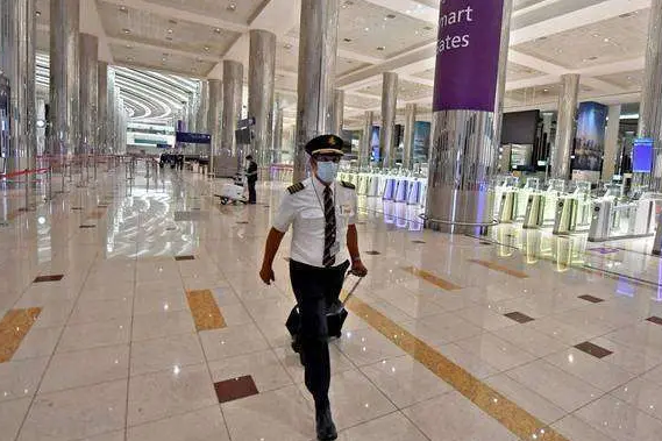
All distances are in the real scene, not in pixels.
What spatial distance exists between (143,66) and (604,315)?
99.2 ft

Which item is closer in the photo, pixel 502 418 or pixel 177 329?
pixel 502 418

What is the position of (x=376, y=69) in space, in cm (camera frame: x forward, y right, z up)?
(2330, 271, 881)

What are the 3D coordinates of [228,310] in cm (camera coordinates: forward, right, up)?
(340, -78, -70)

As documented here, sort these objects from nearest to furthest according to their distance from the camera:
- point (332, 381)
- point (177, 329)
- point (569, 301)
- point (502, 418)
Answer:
point (502, 418) → point (332, 381) → point (177, 329) → point (569, 301)

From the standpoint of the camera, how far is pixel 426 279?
170 inches

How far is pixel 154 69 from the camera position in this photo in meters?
27.8

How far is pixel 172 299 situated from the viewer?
3616 mm

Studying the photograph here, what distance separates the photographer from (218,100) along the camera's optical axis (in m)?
29.6

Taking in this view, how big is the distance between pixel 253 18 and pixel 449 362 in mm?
16059

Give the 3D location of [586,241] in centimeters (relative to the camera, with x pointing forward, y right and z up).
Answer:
(704, 467, -38)

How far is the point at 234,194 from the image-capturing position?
9597 mm

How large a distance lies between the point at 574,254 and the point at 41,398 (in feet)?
20.7

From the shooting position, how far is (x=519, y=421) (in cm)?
196

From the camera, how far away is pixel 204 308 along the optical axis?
135 inches

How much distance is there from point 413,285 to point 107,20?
19.6 meters

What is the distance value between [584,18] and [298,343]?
47.1ft

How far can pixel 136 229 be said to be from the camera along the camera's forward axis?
256 inches

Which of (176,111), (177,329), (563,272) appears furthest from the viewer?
(176,111)

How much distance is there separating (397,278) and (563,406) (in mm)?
2331

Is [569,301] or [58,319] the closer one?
[58,319]

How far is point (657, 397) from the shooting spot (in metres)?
2.16

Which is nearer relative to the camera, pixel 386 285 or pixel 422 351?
pixel 422 351
